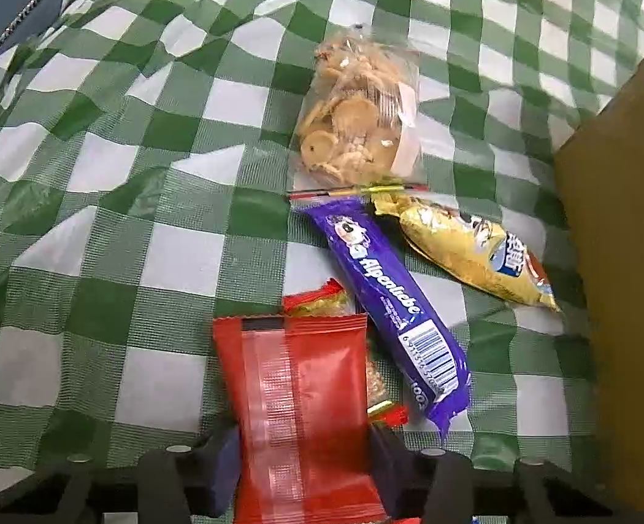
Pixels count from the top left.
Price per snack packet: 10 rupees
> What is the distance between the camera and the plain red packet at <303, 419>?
14.3 centimeters.
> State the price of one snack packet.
10 rupees
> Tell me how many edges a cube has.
12 edges
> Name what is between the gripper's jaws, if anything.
A red packet
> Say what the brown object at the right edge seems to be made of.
It seems to be made of cardboard.
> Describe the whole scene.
Several snack packets lie on a green and white checked cloth, including a purple one, a gold one and a clear bag of round, light brown snacks. A red packet sits between dark gripper jaws at the bottom. A plain brown surface, like the side of a box, is at the right edge.
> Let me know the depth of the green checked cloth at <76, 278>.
17.2 centimeters.
